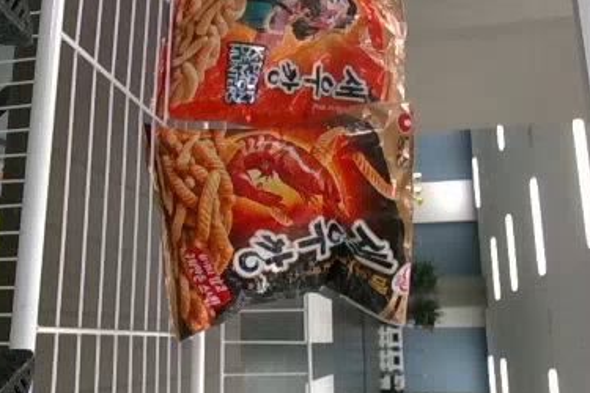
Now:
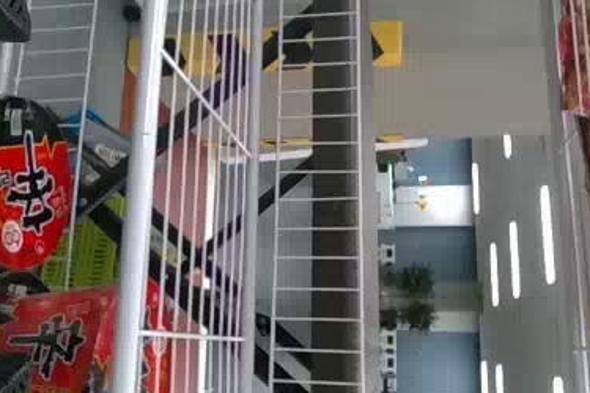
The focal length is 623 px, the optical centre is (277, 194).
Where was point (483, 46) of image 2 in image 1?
[482, 35]
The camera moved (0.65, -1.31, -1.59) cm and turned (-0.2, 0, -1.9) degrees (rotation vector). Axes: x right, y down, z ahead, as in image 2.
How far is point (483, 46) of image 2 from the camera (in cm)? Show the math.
Same point in image 1: (482, 35)
Lens distortion: small
Corrected for the turn = (482, 35) rotated by (0.2, 0, 1.9) degrees = (487, 40)
Shift in y = 40 - 46 = -6 px, too small to triangulate
Depth ≈ 162.5 cm
